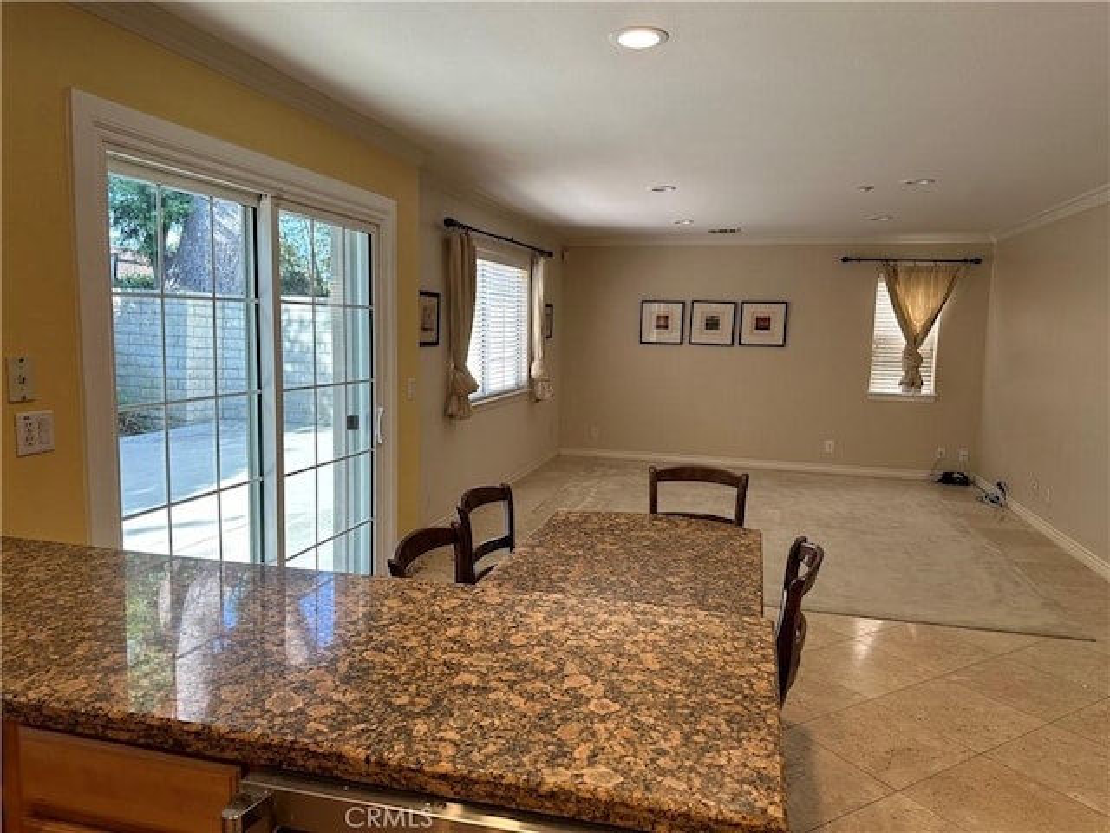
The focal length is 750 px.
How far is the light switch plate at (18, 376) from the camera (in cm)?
192.0
